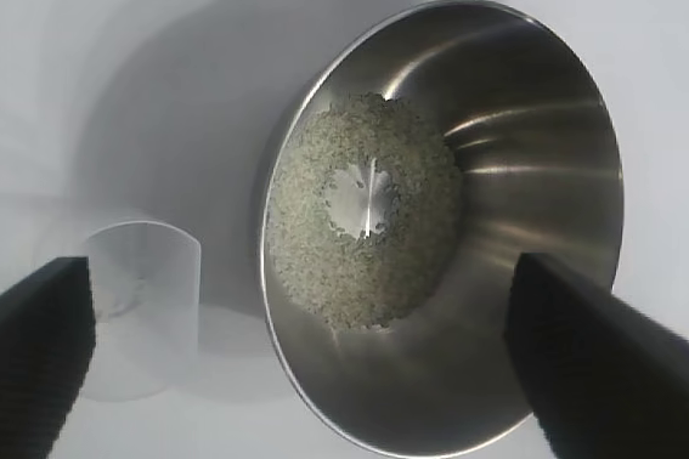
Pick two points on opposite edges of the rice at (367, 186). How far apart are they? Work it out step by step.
True span: about 13.8 cm
Opposite edges: (345, 327), (382, 97)
Span in pixels = sqrt((382 - 345)^2 + (327 - 97)^2) = 233 px
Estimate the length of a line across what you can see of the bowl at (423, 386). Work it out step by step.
True span: about 20.4 cm
Opposite edges: (315, 412), (554, 35)
Span in pixels = sqrt((554 - 315)^2 + (412 - 35)^2) = 446 px
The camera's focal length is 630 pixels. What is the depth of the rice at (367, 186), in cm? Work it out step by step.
Distance = focal length * true span / span in pixels = 630 * 13.8 / 233 = 37.3 cm
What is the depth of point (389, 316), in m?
0.38
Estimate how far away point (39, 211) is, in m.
0.30
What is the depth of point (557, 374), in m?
0.10
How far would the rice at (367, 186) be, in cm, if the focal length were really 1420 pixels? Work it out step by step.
Distance = focal length * true span / span in pixels = 1420 * 13.8 / 233 = 84.1 cm
